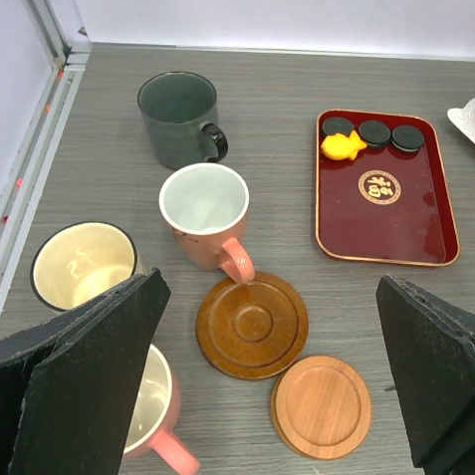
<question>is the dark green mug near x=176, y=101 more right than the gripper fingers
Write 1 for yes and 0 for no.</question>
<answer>0</answer>
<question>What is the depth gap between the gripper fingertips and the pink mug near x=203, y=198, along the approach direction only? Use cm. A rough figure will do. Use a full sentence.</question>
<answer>The approach-axis offset between the TCP and the pink mug near x=203, y=198 is 21 cm.</answer>
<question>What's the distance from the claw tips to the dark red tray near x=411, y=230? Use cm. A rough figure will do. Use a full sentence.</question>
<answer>Right now, the dark red tray near x=411, y=230 is 36 cm from the gripper tips.</answer>
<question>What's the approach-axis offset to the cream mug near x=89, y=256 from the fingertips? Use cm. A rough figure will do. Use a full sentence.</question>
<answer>Along the tool axis, the cream mug near x=89, y=256 sits beyond the tool tip by 15 cm.</answer>
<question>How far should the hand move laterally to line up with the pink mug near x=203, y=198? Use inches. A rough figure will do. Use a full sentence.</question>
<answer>With respect to the gripper tips, the lateral displacement of the pink mug near x=203, y=198 is 3 in to the left.</answer>
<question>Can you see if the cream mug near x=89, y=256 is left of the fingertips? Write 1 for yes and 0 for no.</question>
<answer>1</answer>
